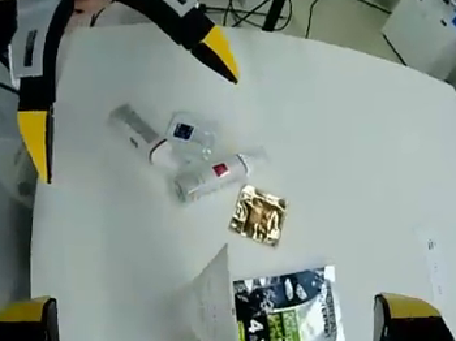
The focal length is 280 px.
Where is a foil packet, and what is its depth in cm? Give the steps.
Location: (258, 214)
Edge pixels: (235, 207), (283, 223)
Size in the image = √((283 - 235)² + (223 - 207)²) = 51 px
Actual size ≈ 6.4 cm
Depth = focal length × actual size / size in the image = 280 × 6.4 / 51 = 35.1 cm
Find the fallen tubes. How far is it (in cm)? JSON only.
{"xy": [213, 177], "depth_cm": 31.2}
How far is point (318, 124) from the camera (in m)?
0.422
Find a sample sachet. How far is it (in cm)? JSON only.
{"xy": [291, 319], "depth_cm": 27.9}
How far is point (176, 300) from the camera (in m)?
0.272
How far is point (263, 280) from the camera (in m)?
0.297
